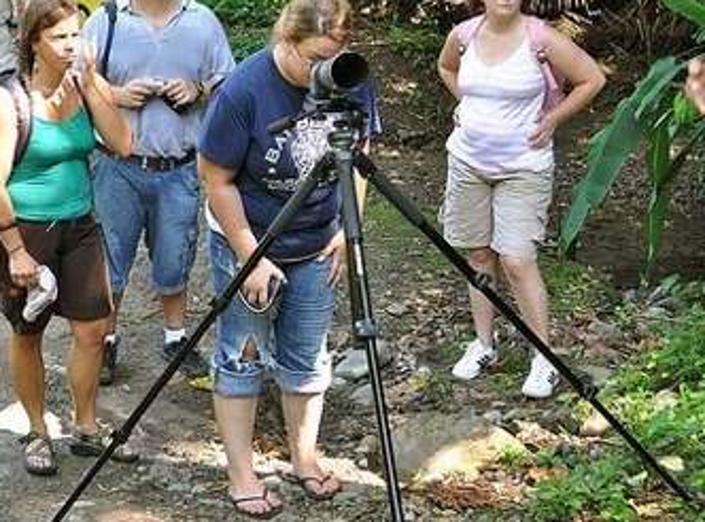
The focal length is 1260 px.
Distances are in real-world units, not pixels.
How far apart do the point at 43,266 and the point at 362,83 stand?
154 cm

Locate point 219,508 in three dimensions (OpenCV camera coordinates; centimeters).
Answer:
(-46, 86, 444)

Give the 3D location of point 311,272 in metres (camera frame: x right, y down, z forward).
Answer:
(-0.14, 0.04, 4.28)

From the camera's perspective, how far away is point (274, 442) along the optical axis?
16.6 ft

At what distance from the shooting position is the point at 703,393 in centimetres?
488

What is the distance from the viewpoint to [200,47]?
5.14 meters

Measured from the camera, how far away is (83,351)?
4.61m

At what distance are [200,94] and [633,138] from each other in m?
1.83

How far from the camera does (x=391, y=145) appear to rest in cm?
938

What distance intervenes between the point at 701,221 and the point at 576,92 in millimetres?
3015

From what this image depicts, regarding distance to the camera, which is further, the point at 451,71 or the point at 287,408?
the point at 451,71

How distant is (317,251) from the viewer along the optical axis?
14.0 ft

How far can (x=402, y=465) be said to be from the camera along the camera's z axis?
4.75 metres

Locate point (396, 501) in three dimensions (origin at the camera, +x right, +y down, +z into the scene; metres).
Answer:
(0.10, 0.56, 2.96)

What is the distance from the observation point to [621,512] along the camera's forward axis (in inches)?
162

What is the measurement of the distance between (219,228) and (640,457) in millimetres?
1582

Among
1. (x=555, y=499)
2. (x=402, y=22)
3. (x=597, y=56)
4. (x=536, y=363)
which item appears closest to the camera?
(x=555, y=499)

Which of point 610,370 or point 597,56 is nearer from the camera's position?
point 610,370

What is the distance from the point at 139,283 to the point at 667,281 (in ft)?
9.04

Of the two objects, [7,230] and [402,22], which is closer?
[7,230]

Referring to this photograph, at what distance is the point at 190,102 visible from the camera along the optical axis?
5088 millimetres

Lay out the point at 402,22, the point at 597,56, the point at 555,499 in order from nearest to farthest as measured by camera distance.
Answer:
1. the point at 555,499
2. the point at 597,56
3. the point at 402,22

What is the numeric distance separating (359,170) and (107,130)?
1.41 m
